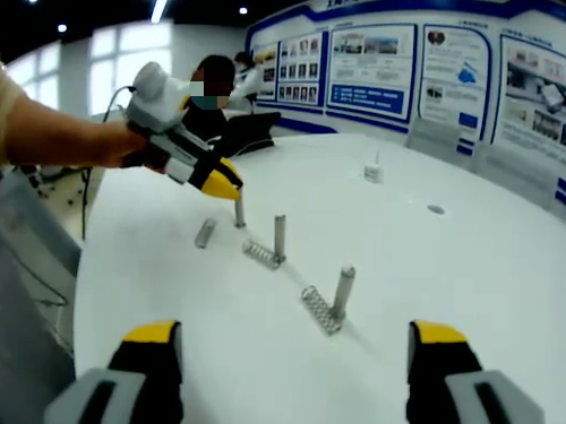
(1) How far back from the lens is the wall posters @ [456, 75], in feet? A rough figure will do. Don't use digits.
Solution: four feet
(2) Is the distance from the camera to the spot at [359, 43] greater than the distance to the spot at [326, 110]? Yes or no?
Solution: no
(3) What's the camera depth reading for the spot at [369, 115], in feet? A rough figure will do. Don't use digits.
Solution: eight feet
(4) What's the depth to the spot at [208, 24], in feet? A rough figure will do. Don't use digits.
Solution: eleven feet
(5) Camera-wise, the spot at [286, 152] or the spot at [387, 330], which is closer?
Solution: the spot at [387, 330]
(6) The spot at [286, 152] and the wall posters @ [456, 75]: distance, in feet? A rough figure will do. Don't use digits.
Solution: six feet
